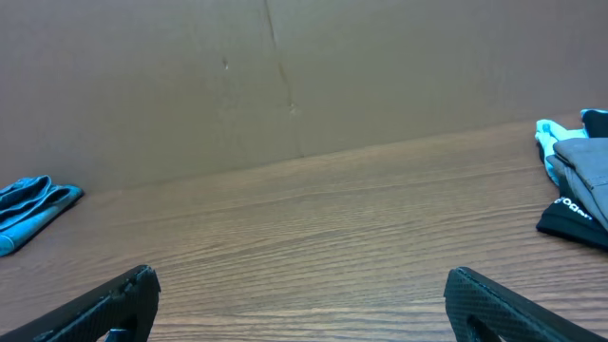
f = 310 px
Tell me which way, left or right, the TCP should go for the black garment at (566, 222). right
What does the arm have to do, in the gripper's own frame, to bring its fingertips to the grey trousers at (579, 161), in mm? 297 to the right / 56 down / 232 forward
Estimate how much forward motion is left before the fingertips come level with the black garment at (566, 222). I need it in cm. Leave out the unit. 18
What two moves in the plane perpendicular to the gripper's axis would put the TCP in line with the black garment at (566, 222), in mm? 259 to the right / 100 down
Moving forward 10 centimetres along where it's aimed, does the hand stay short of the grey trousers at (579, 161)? Yes.
